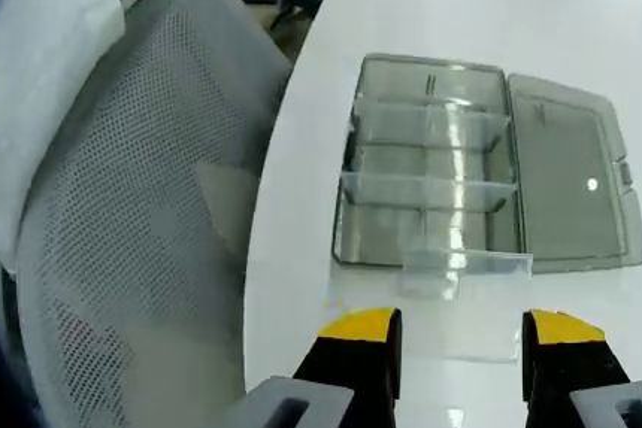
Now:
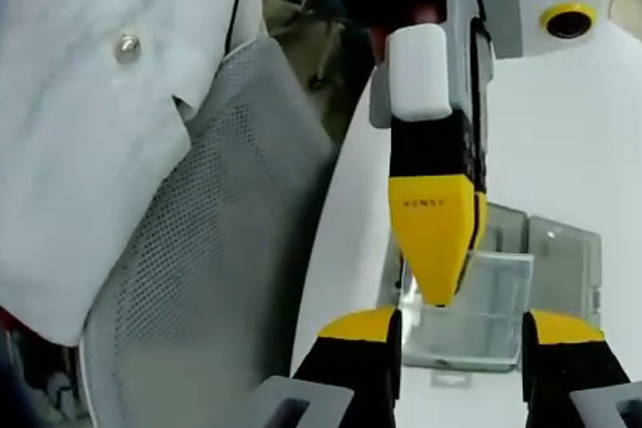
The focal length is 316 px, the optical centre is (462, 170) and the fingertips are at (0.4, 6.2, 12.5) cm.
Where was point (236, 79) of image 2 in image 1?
out of view
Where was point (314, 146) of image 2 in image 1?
[271, 66]
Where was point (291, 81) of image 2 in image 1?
out of view
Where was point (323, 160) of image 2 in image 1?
[281, 79]
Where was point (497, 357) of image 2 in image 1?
[499, 251]
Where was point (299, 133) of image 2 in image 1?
[251, 49]
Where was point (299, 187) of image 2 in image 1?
[257, 113]
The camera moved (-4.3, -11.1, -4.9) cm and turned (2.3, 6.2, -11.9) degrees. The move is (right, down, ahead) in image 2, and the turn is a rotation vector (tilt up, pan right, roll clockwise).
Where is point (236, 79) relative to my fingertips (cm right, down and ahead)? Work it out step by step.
In image 1: out of view, so can't triangulate
Estimated depth ≈ 16.3 cm
Right of the camera ≈ -14.9 cm
Down from the camera ≈ -6.0 cm
Offset = (right, down, depth) - fingertips = (-14.9, -6.0, 16.3) - (0.4, 6.2, 12.5) = (-15.3, -12.2, 3.8) cm
Would closing now pinch that exact spot? no
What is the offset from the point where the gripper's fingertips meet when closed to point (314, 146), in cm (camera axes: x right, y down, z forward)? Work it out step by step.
In image 1: (271, 66)
Lens distortion: too large to triangulate
Estimated depth ≈ 28.0 cm
Right of the camera ≈ -14.3 cm
Down from the camera ≈ -2.3 cm
Offset = (right, down, depth) - fingertips = (-14.3, -2.3, 28.0) - (0.4, 6.2, 12.5) = (-14.7, -8.5, 15.5) cm
Would closing now pinch that exact spot? no
